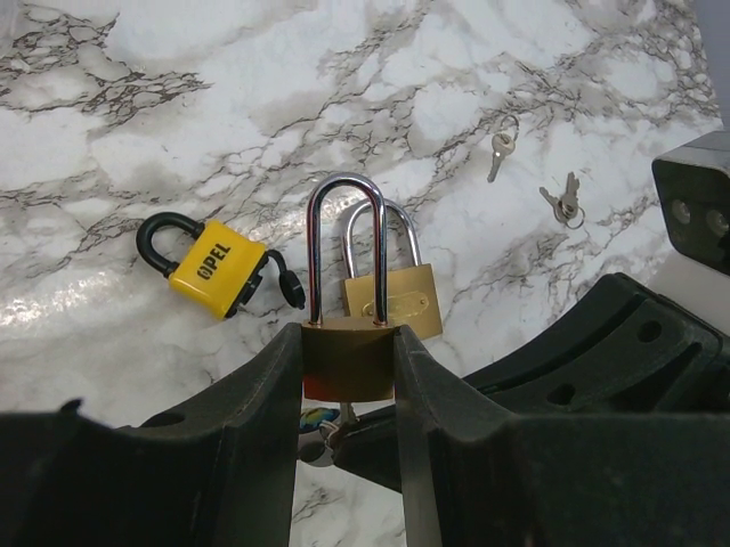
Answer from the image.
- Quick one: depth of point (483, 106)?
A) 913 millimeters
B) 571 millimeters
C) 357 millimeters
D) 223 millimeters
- C)
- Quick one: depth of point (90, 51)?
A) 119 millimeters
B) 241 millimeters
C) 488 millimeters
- B)
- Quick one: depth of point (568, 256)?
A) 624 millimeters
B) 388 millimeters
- B)
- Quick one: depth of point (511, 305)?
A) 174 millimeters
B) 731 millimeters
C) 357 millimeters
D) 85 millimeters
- C)
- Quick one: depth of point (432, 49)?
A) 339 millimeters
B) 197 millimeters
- A)
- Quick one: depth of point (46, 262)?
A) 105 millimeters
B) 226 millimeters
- B)
